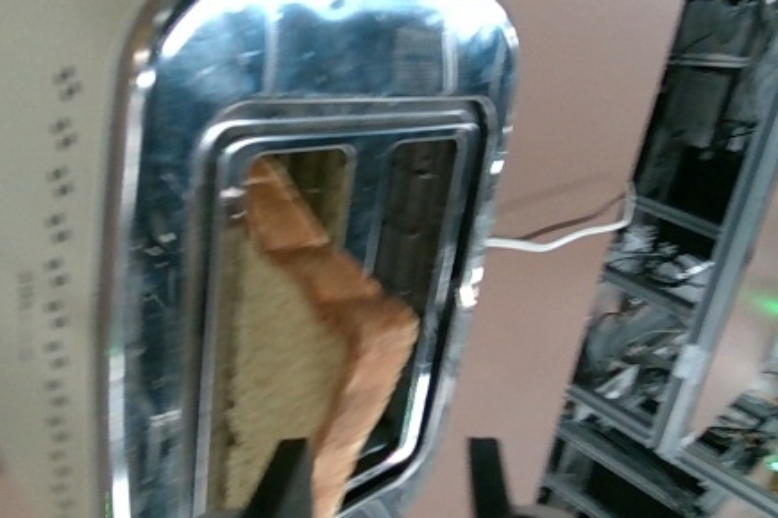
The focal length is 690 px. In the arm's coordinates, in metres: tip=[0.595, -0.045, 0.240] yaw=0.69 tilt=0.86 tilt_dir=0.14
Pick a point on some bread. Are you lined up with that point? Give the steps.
Bread: pixel (317, 343)
Going straight down, the gripper lands at: (348, 439)
Offset right in the picture ≈ 0.000 m
Offset up in the picture ≈ 0.026 m
Picture right, in the arm's axes = (cos(yaw), sin(yaw)) = (cos(0.69), sin(0.69)) = (0.771, 0.637)
Picture up, in the arm's axes = (-sin(yaw), cos(yaw)) = (-0.637, 0.771)
Move = offset right × picture right + offset up × picture up = 0.000 × (0.771, 0.637) + 0.026 × (-0.637, 0.771) = (-0.017, 0.020) m
Goal = tip + move = (0.595, -0.045) + (-0.017, 0.020) = (0.578, -0.025) m
Distance to move = √((-0.017)² + 0.020²) = 0.026 m
Lined up (within 0.02 m)? 0.026 ≥ 0.02, so no
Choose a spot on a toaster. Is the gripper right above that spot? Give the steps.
Toaster: pixel (127, 50)
Going straight down, the gripper lands at: (348, 439)
Offset right in the picture ≈ -0.012 m
Offset up in the picture ≈ 0.092 m
Picture right, in the arm's axes = (cos(yaw), sin(yaw)) = (cos(0.69), sin(0.69)) = (0.771, 0.637)
Picture up, in the arm's axes = (-sin(yaw), cos(yaw)) = (-0.637, 0.771)
Move = offset right × picture right + offset up × picture up = -0.012 × (0.771, 0.637) + 0.092 × (-0.637, 0.771) = (-0.068, 0.063) m
Goal = tip + move = (0.595, -0.045) + (-0.068, 0.063) = (0.527, 0.018) m
Distance to move = √((-0.068)² + 0.063²) = 0.093 m
Lined up (within 0.02 m)? 0.093 ≥ 0.02, so no
